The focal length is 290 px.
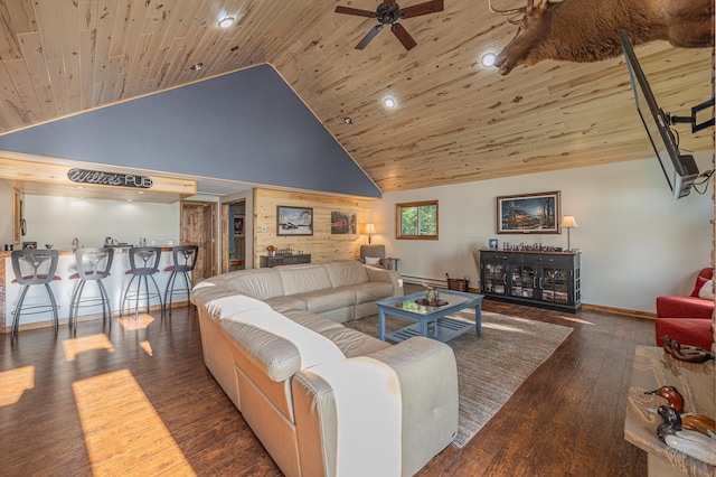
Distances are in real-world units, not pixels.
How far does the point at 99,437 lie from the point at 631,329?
5828 mm

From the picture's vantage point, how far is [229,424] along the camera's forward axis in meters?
2.07

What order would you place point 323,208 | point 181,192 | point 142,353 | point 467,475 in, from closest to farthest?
point 467,475
point 142,353
point 181,192
point 323,208

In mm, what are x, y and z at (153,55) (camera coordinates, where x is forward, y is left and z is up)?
(3314, 2297, 2058)

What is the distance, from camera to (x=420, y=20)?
3.68 metres

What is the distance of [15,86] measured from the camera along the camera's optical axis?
8.75 ft

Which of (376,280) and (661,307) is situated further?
(376,280)

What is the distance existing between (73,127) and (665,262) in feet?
27.9

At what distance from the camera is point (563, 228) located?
541 centimetres

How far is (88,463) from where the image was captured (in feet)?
5.65

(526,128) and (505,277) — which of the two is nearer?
(526,128)

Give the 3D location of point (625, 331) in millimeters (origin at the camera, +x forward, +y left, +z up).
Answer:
(3936, -3580, -1248)

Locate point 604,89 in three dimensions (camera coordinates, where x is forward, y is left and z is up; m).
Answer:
(3.71, -3.11, 1.88)

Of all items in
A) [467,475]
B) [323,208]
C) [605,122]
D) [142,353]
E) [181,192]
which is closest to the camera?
[467,475]

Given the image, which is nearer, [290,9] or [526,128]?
[290,9]

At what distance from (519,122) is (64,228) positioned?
7957mm

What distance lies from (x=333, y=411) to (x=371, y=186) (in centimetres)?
708

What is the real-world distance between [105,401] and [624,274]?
682 centimetres

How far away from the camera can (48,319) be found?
416cm

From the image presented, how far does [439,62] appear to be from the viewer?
413 centimetres

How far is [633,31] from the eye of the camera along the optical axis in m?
1.44

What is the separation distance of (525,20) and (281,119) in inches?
192

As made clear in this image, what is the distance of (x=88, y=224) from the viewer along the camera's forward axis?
5.48m
